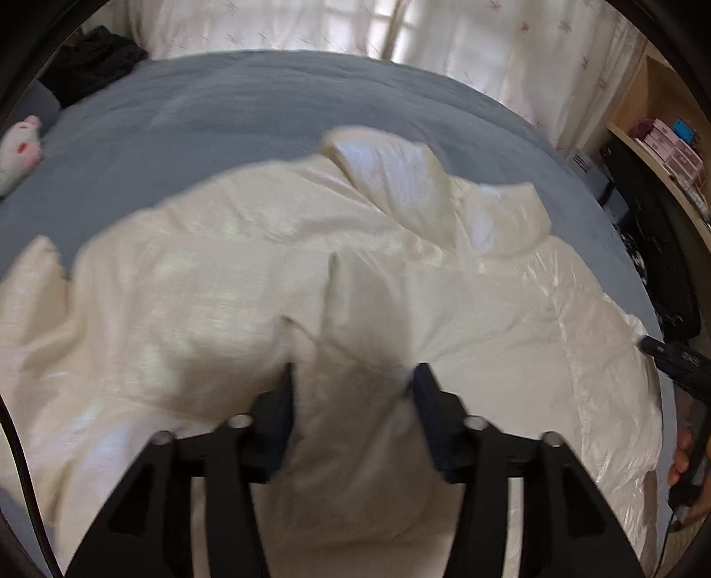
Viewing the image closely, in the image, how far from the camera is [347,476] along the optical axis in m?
0.097

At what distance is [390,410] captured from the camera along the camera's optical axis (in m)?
0.116

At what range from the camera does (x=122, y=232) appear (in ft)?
0.435

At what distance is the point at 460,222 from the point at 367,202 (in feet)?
0.252

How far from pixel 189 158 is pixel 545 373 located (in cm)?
37.4

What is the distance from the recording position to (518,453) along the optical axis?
0.061 metres

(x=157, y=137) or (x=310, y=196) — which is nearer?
(x=310, y=196)

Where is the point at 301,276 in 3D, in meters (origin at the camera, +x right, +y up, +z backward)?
(-0.028, 0.013, -0.141)

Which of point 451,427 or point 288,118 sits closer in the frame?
point 451,427

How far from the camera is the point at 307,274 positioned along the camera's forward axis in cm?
14.2

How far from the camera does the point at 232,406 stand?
0.350 feet

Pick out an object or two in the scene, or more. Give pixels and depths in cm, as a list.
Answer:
- large cream puffy jacket (200, 289): 12.7 cm
- blue-grey bed cover (221, 98): 31.3 cm

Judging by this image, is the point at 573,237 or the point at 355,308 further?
the point at 573,237

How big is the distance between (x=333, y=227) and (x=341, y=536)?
0.530ft

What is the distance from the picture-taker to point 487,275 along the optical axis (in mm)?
178

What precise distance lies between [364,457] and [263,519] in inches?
2.03

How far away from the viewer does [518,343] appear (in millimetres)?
154

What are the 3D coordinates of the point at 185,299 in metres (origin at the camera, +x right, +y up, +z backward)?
(-0.087, 0.001, -0.122)
